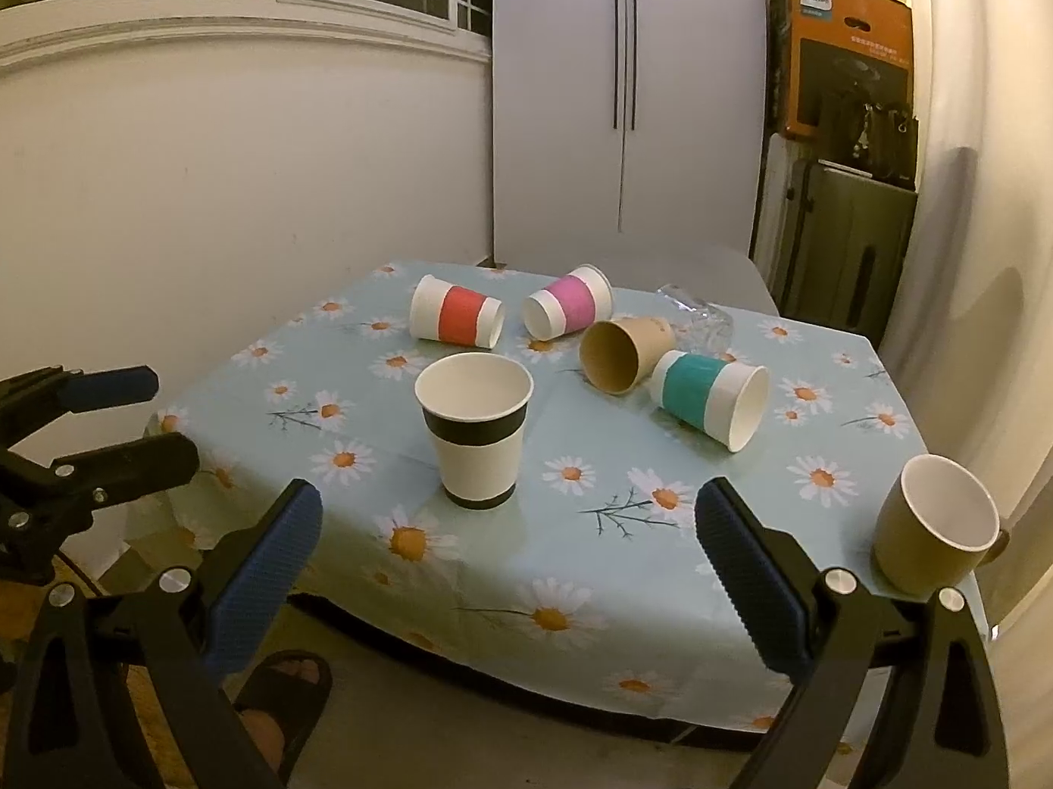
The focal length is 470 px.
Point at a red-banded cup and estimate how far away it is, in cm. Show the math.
Location: (458, 313)
Endpoints: (410, 301), (500, 333)
Apparent size = √((500 − 410)² + (333 − 301)²) = 96 px
Real size ≈ 10.1 cm
Distance = focal length × real size / apparent size = 470 × 10.1 / 96 = 49.4 cm
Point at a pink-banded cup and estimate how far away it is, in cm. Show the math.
Location: (568, 303)
Endpoints: (525, 327), (609, 285)
Apparent size = √((609 − 525)² + (327 − 285)²) = 94 px
Real size ≈ 10.8 cm
Distance = focal length × real size / apparent size = 470 × 10.8 / 94 = 54.0 cm
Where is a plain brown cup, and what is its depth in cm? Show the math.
Location: (625, 356)
Endpoints: (580, 362), (672, 348)
Apparent size = √((672 − 580)² + (362 − 348)²) = 93 px
Real size ≈ 9.1 cm
Distance = focal length × real size / apparent size = 470 × 9.1 / 93 = 46.0 cm
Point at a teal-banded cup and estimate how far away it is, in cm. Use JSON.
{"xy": [712, 397], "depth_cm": 34.1}
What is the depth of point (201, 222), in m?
0.68
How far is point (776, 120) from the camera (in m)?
1.18
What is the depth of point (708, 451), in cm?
35.8
